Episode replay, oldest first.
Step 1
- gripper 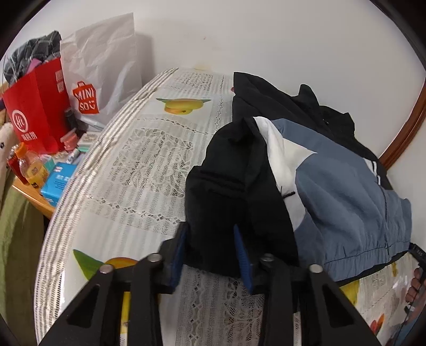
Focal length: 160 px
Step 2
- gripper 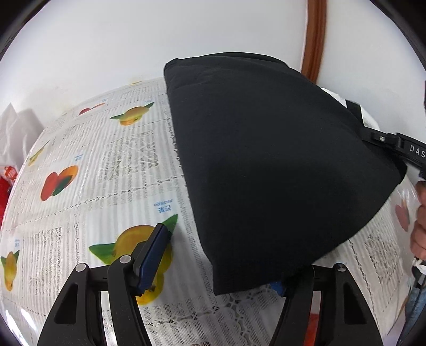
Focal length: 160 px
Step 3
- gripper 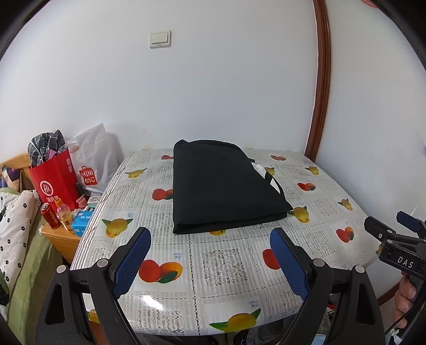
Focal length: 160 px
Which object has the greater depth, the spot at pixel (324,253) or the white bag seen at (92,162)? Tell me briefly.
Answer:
The white bag seen at (92,162), I'd say.
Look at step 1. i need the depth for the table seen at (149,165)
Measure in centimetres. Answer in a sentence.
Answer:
It's 15.1 centimetres away.
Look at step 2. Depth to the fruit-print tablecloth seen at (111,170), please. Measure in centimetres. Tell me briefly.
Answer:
Approximately 16.6 centimetres.
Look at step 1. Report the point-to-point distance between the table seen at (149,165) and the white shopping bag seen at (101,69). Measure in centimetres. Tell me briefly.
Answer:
Around 30.7 centimetres, point to point.
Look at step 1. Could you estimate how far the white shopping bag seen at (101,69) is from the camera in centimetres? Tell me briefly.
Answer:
Roughly 23.2 centimetres.
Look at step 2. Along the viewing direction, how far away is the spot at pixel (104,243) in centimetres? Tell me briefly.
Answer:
11.3 centimetres.
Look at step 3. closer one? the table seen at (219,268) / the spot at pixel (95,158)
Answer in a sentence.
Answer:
The table seen at (219,268) is closer.
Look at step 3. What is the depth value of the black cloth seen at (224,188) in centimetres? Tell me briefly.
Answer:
Roughly 38.2 centimetres from the viewpoint.
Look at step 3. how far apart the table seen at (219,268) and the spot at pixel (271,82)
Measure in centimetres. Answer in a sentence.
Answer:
I'd say 74.1 centimetres.
